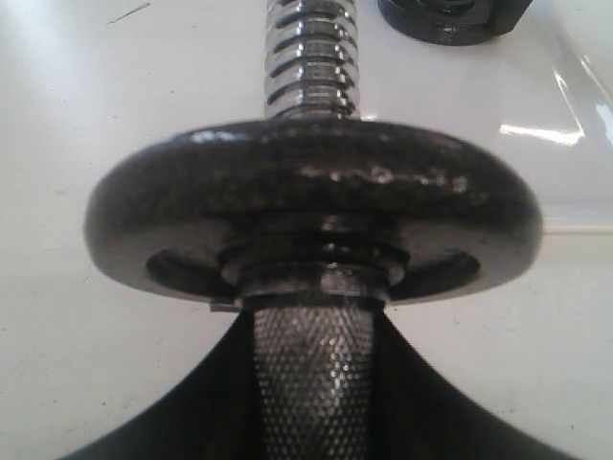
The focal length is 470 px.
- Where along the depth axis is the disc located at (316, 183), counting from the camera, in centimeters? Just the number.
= 5.5
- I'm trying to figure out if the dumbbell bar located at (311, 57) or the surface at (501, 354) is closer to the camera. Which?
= dumbbell bar located at (311, 57)
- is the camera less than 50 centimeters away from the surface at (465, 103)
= yep
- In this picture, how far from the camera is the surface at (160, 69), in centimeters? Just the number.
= 29.6
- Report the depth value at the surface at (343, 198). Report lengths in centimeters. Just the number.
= 5.6
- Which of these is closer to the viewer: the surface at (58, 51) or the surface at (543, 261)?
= surface at (543, 261)
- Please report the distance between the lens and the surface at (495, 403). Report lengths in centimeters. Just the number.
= 16.5
